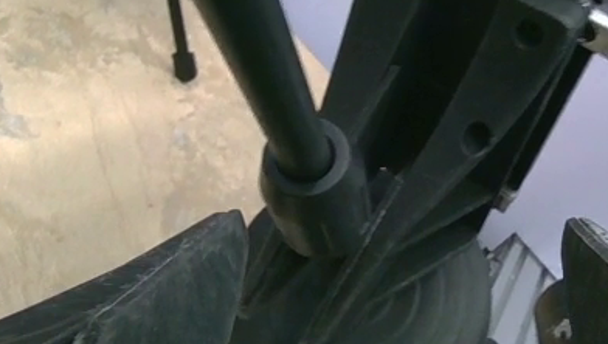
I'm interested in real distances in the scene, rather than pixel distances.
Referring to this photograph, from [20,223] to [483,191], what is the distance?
0.236m

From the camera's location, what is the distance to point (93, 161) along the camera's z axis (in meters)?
0.406

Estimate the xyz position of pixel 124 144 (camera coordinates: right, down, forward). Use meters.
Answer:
(-0.105, -0.018, 0.431)

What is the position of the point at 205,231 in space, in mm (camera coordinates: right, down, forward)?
(-18, 11, 133)

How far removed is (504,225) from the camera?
69.3cm

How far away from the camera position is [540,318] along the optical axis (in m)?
0.396

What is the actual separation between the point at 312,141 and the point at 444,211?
0.088 meters

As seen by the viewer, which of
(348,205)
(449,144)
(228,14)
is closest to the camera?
(228,14)

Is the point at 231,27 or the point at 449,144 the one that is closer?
the point at 231,27

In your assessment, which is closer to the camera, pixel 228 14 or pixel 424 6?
pixel 228 14

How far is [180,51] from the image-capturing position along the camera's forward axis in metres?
0.498

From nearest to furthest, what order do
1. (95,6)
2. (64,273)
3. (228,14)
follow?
1. (228,14)
2. (64,273)
3. (95,6)

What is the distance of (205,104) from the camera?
51.0 centimetres

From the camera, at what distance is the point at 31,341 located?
86mm

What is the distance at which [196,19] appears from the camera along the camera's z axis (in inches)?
22.84

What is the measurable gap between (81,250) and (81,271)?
0.042 ft

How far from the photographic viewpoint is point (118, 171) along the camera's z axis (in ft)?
1.356

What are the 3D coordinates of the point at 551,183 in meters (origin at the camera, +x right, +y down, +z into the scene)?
(0.253, 0.013, 0.655)

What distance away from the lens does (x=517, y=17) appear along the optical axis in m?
0.166

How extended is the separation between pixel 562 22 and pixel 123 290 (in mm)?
120

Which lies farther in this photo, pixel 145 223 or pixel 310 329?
pixel 145 223

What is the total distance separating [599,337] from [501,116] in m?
0.080

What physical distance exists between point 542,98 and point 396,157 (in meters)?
0.048
